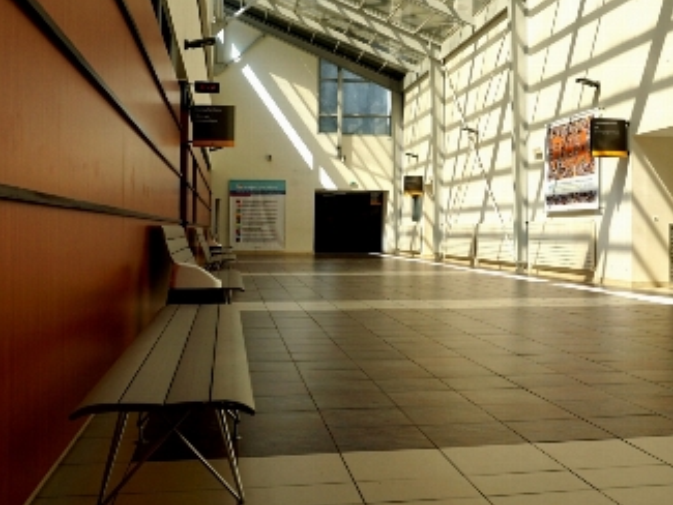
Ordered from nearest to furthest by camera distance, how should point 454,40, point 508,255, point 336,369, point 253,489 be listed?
point 253,489, point 336,369, point 508,255, point 454,40

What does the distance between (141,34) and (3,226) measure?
143 inches

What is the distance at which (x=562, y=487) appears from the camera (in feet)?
8.72

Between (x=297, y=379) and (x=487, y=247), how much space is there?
1328cm

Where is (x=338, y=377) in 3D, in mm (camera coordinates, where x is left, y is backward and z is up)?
(-16, -4626, -672)

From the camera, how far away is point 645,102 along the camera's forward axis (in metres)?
10.9

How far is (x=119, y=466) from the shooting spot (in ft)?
9.70

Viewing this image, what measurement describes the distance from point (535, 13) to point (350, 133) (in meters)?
11.9

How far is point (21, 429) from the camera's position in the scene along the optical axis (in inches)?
92.6

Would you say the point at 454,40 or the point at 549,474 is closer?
the point at 549,474

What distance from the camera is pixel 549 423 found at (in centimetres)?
353

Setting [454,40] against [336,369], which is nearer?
[336,369]

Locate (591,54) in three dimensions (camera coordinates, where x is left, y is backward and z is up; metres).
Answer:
(-3.85, -12.48, 2.99)

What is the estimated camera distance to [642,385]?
14.2ft

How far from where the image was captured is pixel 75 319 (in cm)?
317

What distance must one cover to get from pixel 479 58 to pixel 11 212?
17.1 m

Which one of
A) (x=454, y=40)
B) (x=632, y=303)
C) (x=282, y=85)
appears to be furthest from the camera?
(x=282, y=85)

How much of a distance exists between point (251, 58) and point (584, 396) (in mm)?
23103

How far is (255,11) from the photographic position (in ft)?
83.8

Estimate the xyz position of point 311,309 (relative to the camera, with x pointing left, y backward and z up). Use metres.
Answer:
(0.23, -8.39, -0.55)

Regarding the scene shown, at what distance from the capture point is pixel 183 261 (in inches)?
274

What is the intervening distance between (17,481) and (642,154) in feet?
34.1

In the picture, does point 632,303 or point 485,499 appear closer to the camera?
point 485,499
